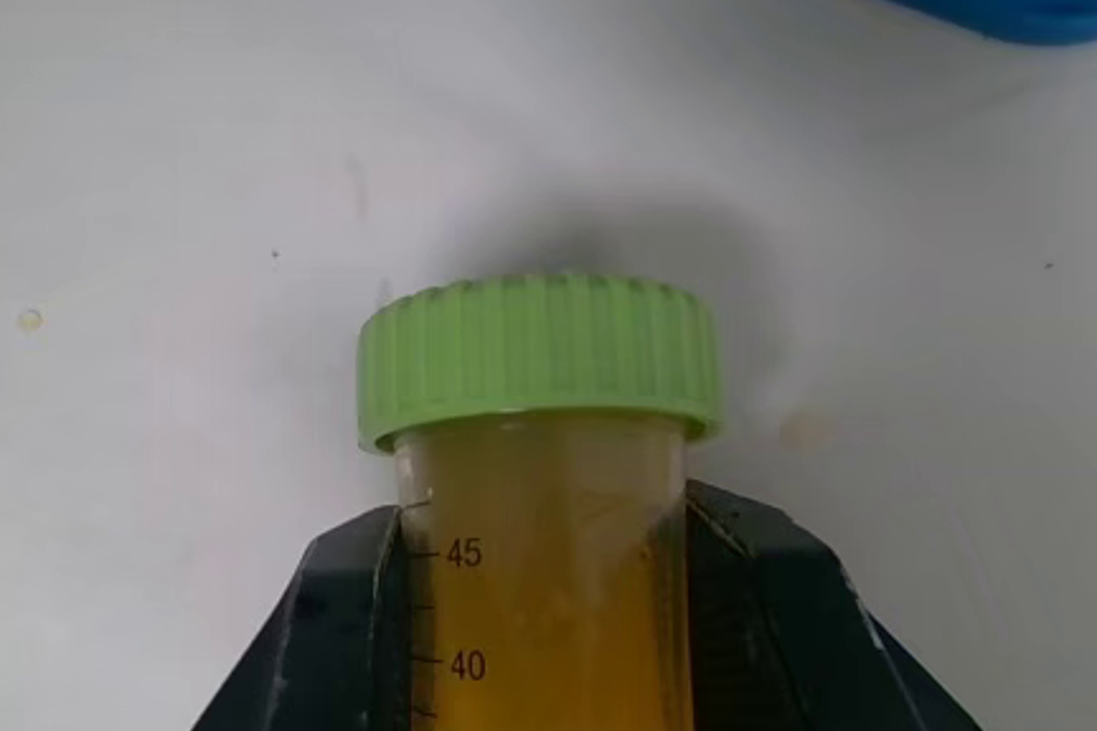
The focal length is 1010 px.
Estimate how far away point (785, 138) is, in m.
0.121
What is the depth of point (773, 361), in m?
0.115
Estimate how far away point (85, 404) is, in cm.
13.1
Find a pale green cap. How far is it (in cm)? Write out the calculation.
Pixel: (501, 346)
Opposite edges: (359, 366), (714, 352)
Size in the image = √((714 − 359)² + (366 − 352)²) = 355 px
Real size ≈ 3.3 cm
Depth = focal length × real size ÷ size in the image = 1010 × 3.3 ÷ 355 = 9.4 cm
